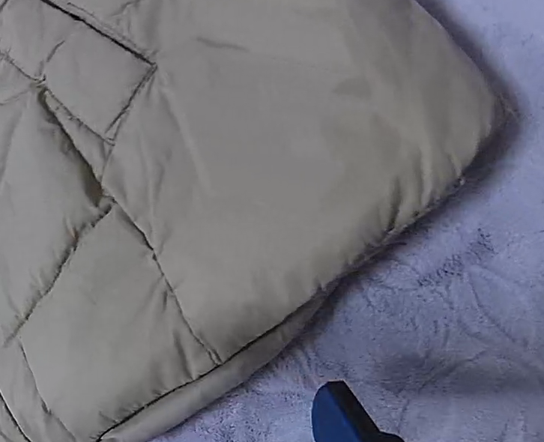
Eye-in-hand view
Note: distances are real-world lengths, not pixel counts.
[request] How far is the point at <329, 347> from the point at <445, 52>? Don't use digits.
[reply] four inches
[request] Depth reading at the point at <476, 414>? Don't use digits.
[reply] five inches
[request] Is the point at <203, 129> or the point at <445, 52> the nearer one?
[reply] the point at <445, 52>
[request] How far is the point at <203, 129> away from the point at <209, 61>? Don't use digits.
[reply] one inch
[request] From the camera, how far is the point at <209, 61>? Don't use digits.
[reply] six inches
